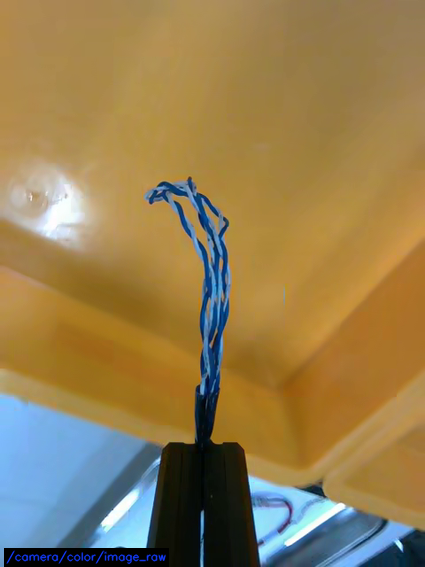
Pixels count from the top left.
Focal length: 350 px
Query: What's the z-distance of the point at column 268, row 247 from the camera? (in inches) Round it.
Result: ~8 inches
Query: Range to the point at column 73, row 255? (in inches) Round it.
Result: ~8 inches
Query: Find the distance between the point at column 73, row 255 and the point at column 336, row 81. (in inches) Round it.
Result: ~7 inches
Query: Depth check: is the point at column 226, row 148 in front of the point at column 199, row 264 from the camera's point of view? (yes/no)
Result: yes
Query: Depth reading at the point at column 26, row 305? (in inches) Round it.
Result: ~7 inches
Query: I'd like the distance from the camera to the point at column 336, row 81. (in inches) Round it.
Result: ~7 inches
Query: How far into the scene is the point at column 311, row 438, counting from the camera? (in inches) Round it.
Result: ~9 inches
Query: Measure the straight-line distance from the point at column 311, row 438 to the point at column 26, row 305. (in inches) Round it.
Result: ~8 inches
